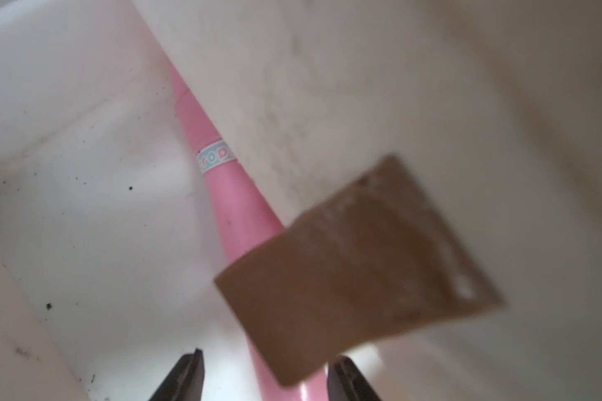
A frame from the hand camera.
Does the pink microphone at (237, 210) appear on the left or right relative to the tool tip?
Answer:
left
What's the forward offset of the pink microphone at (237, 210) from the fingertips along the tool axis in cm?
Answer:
5.2
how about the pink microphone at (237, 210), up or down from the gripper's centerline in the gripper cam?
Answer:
up
